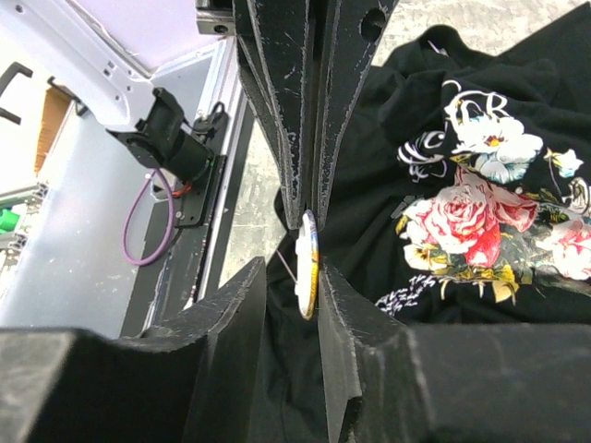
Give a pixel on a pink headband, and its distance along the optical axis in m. not visible
Give the lateral move that would center the gripper on the disc at pixel (307, 263). right 0.007 m
